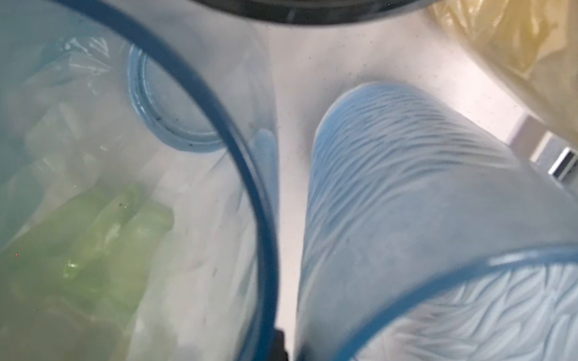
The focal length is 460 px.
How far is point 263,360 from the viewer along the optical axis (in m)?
0.079

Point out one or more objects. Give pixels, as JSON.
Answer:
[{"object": "upright frosted blue glass", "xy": [516, 330]}]

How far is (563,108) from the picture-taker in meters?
0.075

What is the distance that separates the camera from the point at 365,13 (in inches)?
2.31

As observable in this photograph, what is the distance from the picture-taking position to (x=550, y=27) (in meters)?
0.073

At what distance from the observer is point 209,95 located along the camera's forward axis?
0.063m
